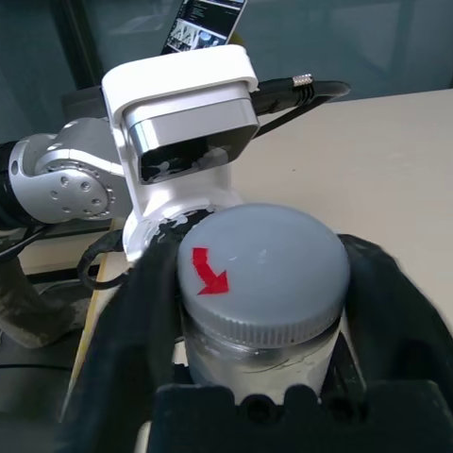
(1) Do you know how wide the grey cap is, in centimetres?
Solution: about 4.6 cm
